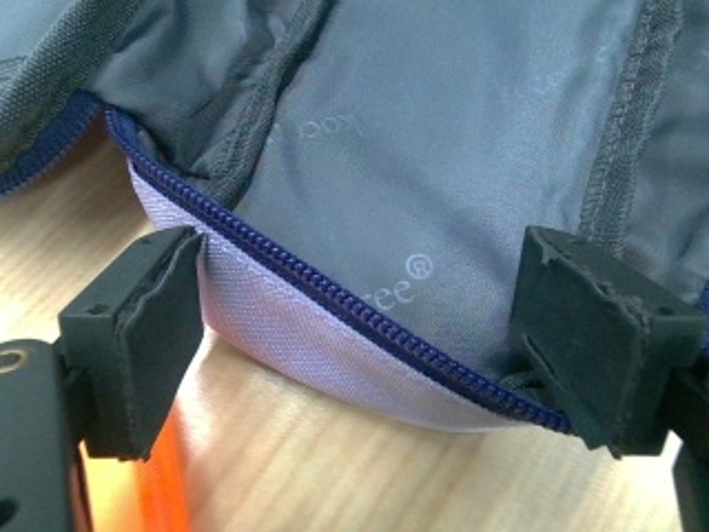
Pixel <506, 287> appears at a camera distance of 11 cm.
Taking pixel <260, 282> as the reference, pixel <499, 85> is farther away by 5 cm.
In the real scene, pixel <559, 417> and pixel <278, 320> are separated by 5 cm, point to point.
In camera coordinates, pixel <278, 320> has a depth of 9 cm.
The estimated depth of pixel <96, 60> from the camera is 10 cm.
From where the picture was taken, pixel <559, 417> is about 9 cm away.
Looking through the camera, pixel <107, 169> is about 13 cm away.
